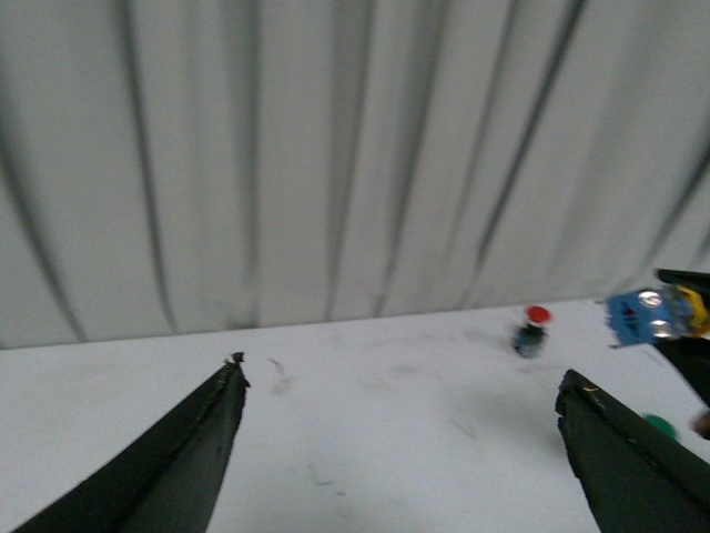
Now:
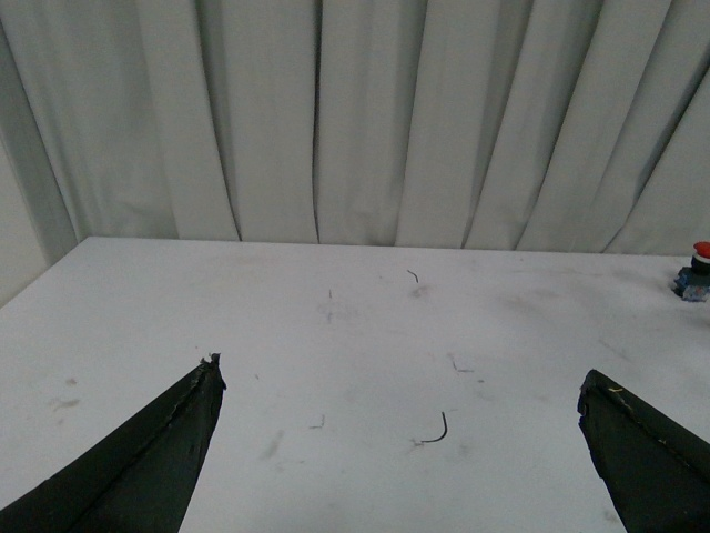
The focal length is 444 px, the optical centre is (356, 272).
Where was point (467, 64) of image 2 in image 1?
[305, 165]
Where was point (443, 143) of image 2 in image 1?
[291, 236]
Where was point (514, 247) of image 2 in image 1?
[375, 314]
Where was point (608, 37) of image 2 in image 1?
[434, 138]
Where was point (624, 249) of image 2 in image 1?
[473, 304]
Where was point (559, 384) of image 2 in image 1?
[414, 481]
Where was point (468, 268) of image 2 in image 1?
[331, 347]
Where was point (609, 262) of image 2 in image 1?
[461, 321]
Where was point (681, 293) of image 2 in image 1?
[520, 351]
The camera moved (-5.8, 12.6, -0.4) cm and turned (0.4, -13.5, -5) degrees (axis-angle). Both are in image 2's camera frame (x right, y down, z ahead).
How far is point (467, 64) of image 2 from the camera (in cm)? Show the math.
Same point in image 1: (305, 165)
Lens distortion: small
With the camera's turn undone = (305, 165) rotated by (-0.4, 13.5, 5) degrees = (419, 168)
Shift in y = 168 - 64 = 104 px
Pixels from centre = 168 - 272 = -104 px
Depth = (focal length × move down - pixels from centre × move ahead) / shift = (444 × 12.6 - (-104) × (-0.4)) / 104 = (5594.4 - 41.6) / 104 = 5552.8 / 104 = 53.4 cm
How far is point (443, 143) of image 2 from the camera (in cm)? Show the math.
Same point in image 1: (291, 236)
Lens distortion: small
With the camera's turn undone = (291, 236) rotated by (-0.4, 13.5, 5) degrees = (399, 238)
Shift in y = 238 - 143 = 95 px
Pixels from centre = 238 - 272 = -34 px
Depth = (focal length × move down - pixels from centre × move ahead) / shift = (444 × 12.6 - (-34) × (-0.4)) / 95 = (5594.4 - 13.6) / 95 = 5580.8 / 95 = 58.7 cm
